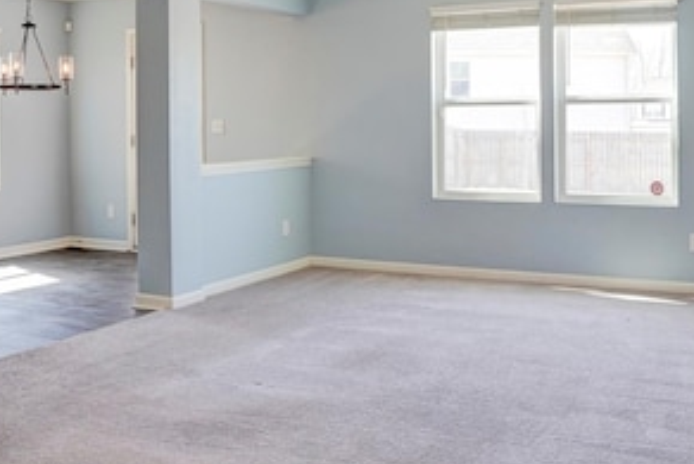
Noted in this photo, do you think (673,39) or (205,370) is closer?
(205,370)

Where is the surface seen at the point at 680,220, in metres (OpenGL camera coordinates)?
(2.35, 0.07, -5.70)

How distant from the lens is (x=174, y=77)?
225 inches

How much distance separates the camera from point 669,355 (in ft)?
14.1

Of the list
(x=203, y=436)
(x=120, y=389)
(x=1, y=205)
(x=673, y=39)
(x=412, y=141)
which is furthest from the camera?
(x=1, y=205)

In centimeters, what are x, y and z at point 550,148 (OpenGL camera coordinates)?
(153, 62, -614)

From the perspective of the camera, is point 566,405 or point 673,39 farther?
point 673,39

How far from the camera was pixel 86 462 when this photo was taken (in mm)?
3371

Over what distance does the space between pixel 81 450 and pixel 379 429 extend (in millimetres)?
1133

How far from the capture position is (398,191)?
682 centimetres

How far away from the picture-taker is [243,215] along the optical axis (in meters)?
6.54

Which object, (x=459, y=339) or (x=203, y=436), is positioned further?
(x=459, y=339)

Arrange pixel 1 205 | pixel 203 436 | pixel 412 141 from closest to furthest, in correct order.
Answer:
pixel 203 436 → pixel 412 141 → pixel 1 205

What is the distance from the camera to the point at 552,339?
4735 millimetres

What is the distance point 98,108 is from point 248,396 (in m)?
5.15

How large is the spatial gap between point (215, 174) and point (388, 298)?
1.55 m

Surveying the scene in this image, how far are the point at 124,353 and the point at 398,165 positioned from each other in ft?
9.08

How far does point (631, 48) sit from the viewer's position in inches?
227

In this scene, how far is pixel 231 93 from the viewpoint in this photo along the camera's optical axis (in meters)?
7.36

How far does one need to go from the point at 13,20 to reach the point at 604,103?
5464 millimetres

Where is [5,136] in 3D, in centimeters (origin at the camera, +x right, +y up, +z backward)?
(-307, 90, -810)

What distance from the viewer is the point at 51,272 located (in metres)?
7.46

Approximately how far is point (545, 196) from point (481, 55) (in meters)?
1.21
